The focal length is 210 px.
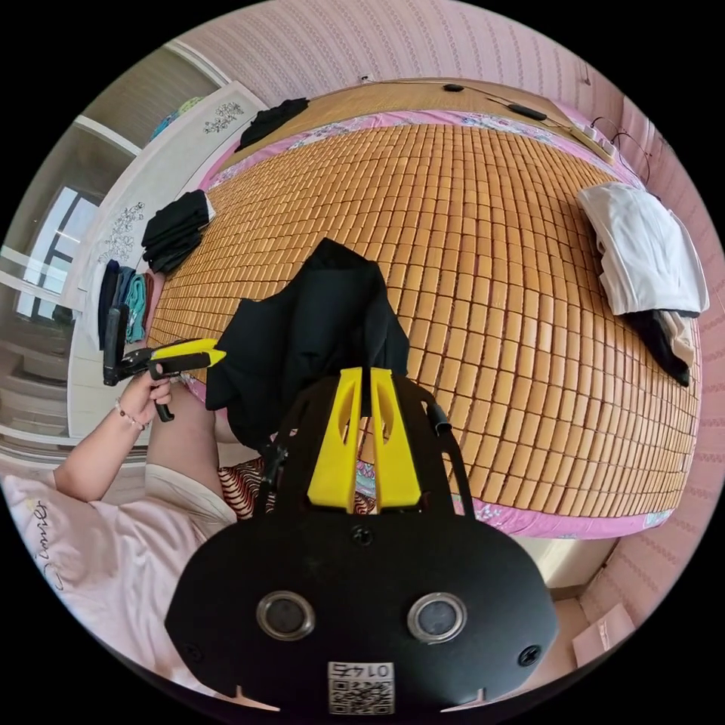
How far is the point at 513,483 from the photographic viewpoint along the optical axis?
0.726ft

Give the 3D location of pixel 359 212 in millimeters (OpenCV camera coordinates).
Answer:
(-12, -324, 362)

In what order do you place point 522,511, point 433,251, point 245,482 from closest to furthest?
1. point 522,511
2. point 433,251
3. point 245,482

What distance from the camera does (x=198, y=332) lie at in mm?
469

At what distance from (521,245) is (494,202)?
0.113m

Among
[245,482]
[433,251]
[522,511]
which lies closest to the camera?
[522,511]

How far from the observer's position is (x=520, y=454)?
226 millimetres

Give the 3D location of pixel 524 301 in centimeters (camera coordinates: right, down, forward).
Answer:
(23.0, -10.2, 24.6)

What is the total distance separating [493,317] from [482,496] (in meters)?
0.246

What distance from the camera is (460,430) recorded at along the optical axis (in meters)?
0.258

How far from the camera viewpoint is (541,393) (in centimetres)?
22.7

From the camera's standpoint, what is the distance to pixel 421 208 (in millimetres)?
319

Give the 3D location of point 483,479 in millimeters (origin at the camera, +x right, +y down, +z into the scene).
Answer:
(159, 143, 237)

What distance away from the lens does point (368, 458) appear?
0.288 m

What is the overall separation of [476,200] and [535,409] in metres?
0.378

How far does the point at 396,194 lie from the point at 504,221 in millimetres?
217

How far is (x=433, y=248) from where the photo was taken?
0.983ft

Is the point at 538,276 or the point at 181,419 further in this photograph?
the point at 181,419

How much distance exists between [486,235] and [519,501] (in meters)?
0.409

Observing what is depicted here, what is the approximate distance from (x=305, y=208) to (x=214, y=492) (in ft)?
2.327

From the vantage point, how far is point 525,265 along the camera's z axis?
25.0 cm

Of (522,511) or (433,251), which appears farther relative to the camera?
(433,251)

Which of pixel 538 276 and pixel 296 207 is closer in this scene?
pixel 538 276
